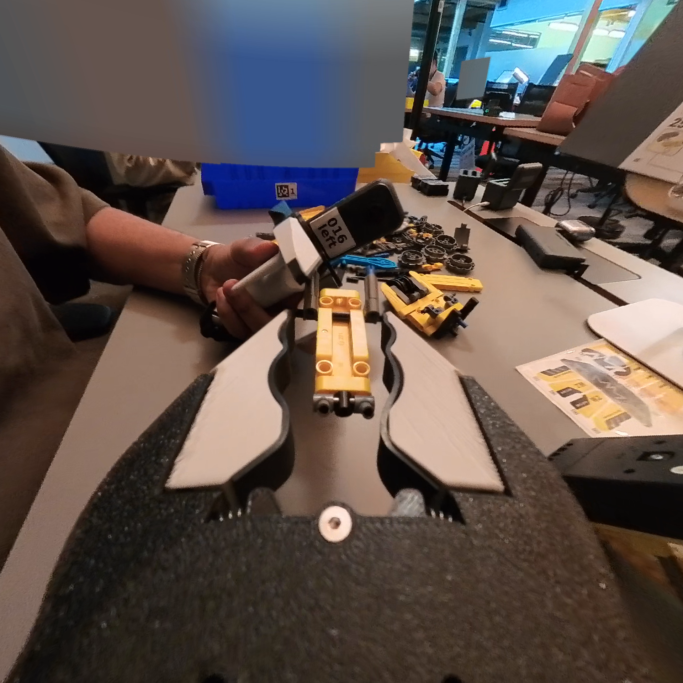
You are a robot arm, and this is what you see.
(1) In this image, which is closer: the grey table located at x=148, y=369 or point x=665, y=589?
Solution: Point x=665, y=589.
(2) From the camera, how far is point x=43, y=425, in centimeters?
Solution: 20 cm.
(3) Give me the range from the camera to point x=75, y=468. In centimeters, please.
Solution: 19 cm.
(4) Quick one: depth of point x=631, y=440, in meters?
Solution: 0.17 m.
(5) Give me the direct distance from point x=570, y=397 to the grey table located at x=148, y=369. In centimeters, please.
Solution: 37 cm.
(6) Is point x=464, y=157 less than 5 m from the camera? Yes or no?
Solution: Yes.
